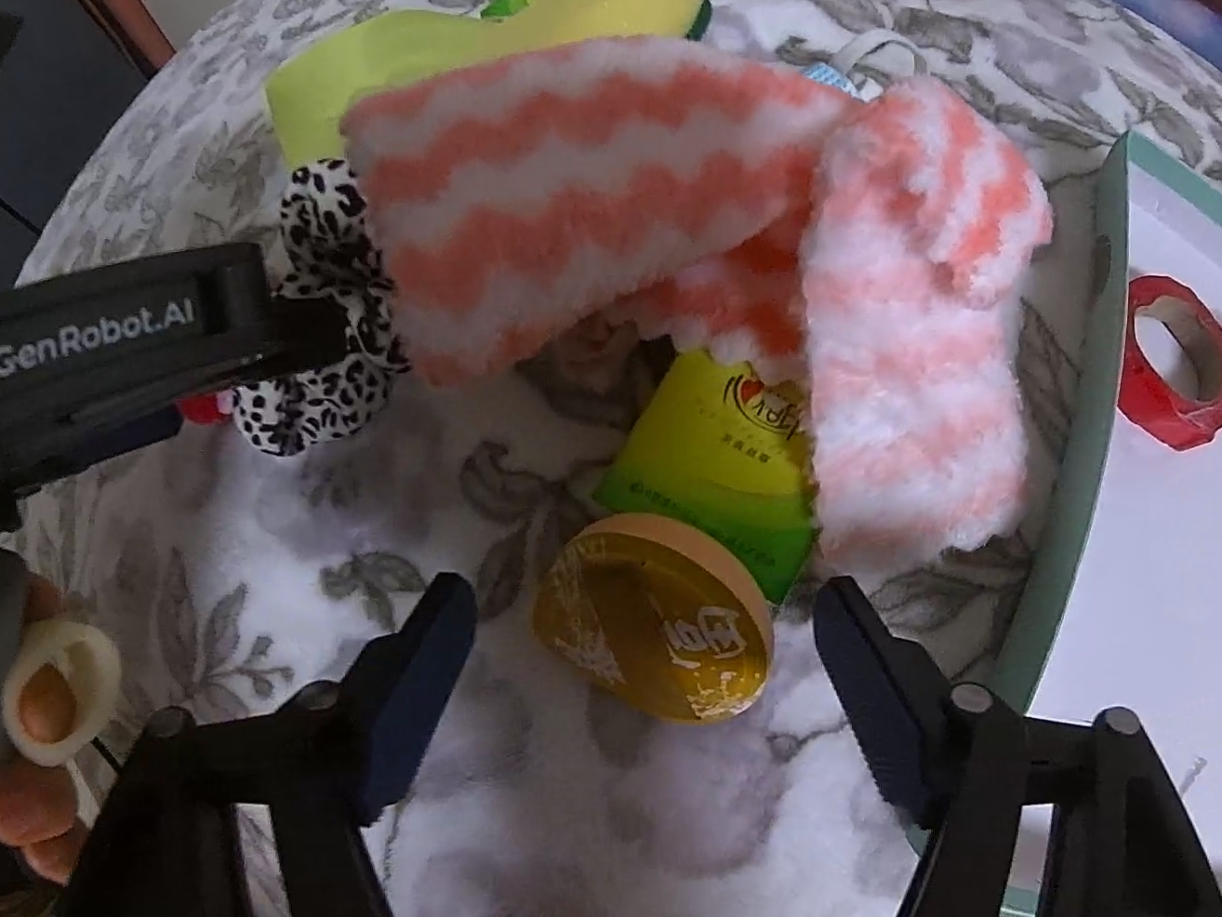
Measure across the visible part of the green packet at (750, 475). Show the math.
Actual size ~ 4.1 cm
Edges: (642, 413), (810, 509)
Apparent size = sqrt((810 - 642)**2 + (509 - 413)**2) = 193 px
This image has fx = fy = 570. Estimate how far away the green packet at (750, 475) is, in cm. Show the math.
Depth = focal length * actual size / apparent size = 570 * 4.1 / 193 = 12.1 cm
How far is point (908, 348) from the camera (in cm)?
10.4
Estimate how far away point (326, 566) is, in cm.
14.8
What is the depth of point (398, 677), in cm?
7.4
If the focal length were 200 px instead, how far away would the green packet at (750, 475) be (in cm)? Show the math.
Depth = focal length * actual size / apparent size = 200 * 4.1 / 193 = 4.2 cm
